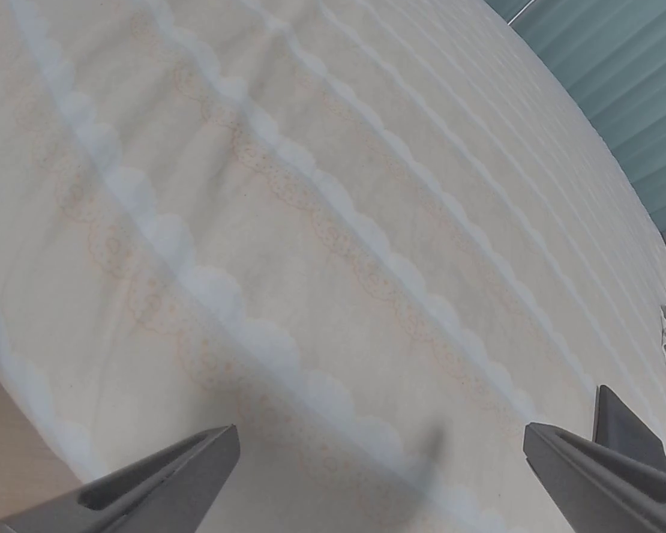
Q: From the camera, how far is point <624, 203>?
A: 594 mm.
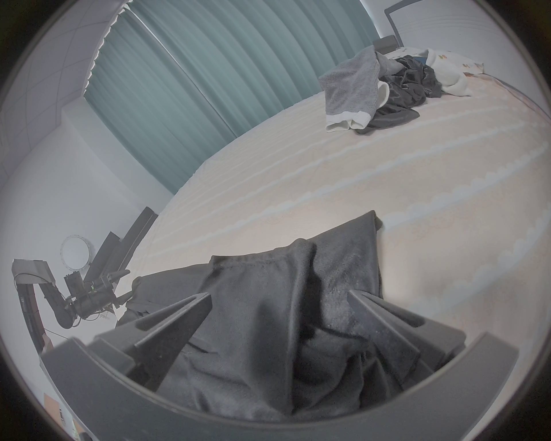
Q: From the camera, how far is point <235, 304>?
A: 125 mm.
